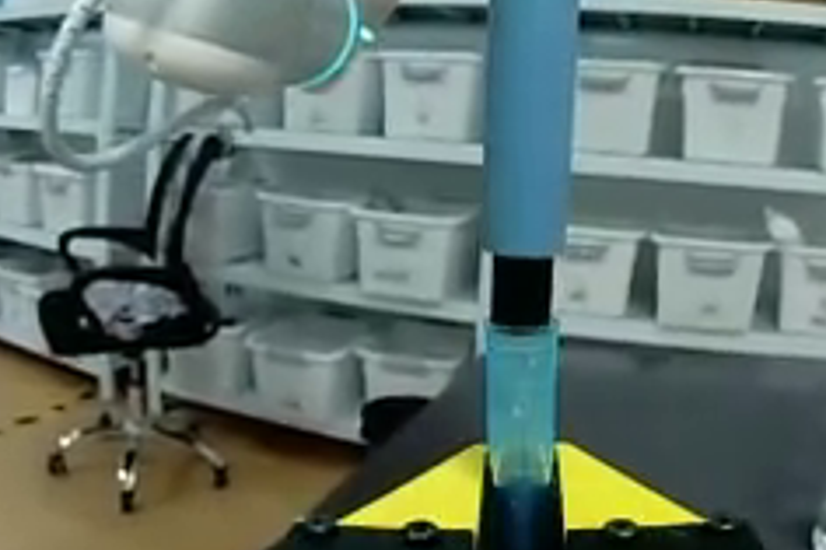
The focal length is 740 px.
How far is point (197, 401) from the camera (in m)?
2.157
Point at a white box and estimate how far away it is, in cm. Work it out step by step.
Location: (733, 103)
Edges: (684, 115), (782, 115)
Size in the image = 782 - 684 = 98 px
Real size ≈ 24.9 cm
Depth = focal length * real size / size in the image = 740 * 24.9 / 98 = 188.0 cm
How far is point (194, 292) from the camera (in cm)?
173.9
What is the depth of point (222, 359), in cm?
210.2
